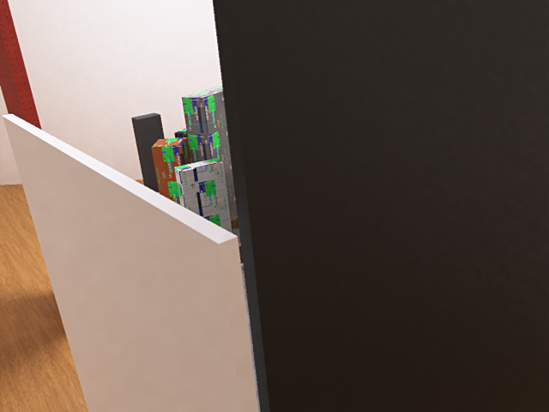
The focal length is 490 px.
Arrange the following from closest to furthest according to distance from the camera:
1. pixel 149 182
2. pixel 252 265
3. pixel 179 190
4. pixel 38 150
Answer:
pixel 252 265
pixel 38 150
pixel 179 190
pixel 149 182

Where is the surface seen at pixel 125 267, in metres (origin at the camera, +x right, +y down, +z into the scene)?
(-0.207, 0.085, 0.689)

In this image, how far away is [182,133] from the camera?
1310 mm

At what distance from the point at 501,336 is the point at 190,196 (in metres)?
0.645

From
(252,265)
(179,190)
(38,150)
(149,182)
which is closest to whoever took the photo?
(252,265)

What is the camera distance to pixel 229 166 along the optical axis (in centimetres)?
115.3

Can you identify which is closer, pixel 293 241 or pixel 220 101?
pixel 293 241

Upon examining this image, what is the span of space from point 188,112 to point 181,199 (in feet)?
0.620

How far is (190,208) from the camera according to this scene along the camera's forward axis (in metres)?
1.037

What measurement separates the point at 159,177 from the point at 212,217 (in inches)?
6.09

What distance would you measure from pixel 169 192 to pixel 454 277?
0.655 meters

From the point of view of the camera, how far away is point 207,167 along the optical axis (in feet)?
3.367

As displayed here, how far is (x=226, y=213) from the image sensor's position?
1080 millimetres

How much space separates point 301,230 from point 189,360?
22.7 cm

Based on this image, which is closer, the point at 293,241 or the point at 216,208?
the point at 293,241

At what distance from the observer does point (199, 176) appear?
1.024m

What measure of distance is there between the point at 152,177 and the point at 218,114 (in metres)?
1.567

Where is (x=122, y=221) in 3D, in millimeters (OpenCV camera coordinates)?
(-197, 21, 638)

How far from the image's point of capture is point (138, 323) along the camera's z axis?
0.722 metres

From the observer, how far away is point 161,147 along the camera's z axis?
1.077 meters

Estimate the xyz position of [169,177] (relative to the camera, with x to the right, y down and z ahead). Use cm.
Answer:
(-23.5, -6.4, 110.3)

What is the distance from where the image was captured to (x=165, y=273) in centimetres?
56.6

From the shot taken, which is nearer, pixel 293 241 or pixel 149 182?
pixel 293 241
